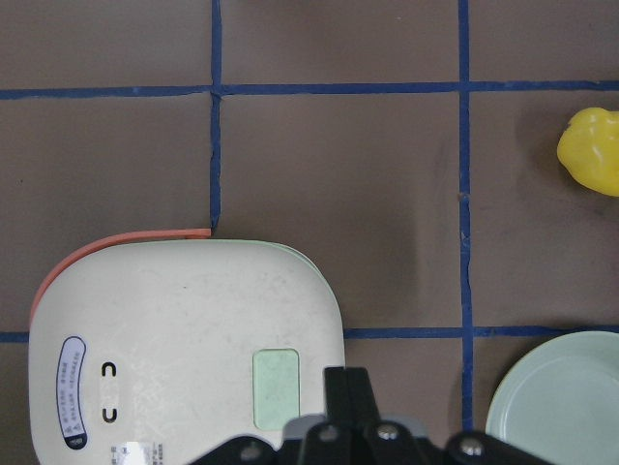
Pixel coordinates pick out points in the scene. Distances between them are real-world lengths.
<question>How far are the point at 103,317 and the point at 204,411 from each other? Round it.</question>
<answer>Roughly 0.08 meters.</answer>
<question>I'm wondering how far the point at 573,162 is from the point at 293,395. Round it.</question>
<answer>Roughly 0.33 meters.</answer>
<question>What's the z-distance of the point at 573,162 from the camera? Round it.</question>
<answer>Roughly 0.41 meters.</answer>
